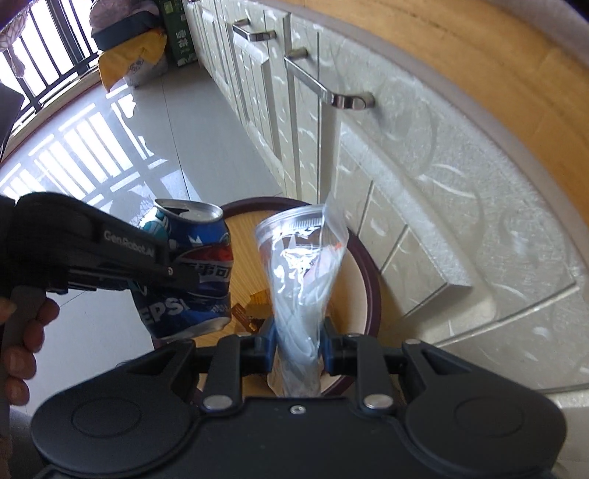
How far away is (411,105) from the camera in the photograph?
0.13 m

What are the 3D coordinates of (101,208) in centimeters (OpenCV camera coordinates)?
(-62.4, -14.7, 68.1)

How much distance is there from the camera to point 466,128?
9.9cm

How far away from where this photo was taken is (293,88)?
10.24 inches

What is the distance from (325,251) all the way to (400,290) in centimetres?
15.6

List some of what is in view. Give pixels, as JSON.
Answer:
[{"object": "clear plastic bag", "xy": [301, 268]}, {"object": "green box", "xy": [176, 32]}]

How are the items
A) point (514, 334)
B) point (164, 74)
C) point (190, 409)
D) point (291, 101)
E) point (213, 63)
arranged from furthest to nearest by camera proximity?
point (164, 74)
point (213, 63)
point (291, 101)
point (514, 334)
point (190, 409)

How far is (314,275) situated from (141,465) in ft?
0.31

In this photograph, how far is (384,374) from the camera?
68mm

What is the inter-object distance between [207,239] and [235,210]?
0.485 ft

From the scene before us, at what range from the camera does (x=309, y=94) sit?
0.23 metres

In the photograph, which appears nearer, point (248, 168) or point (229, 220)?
point (229, 220)

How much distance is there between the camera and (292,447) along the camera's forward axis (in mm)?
43

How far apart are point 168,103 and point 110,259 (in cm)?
110.8

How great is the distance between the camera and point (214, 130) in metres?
0.77

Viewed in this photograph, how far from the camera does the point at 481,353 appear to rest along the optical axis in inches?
6.04

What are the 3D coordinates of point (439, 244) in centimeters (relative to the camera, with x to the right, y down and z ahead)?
(9.2, -0.7, 16.5)

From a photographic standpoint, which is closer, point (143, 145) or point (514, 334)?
point (514, 334)
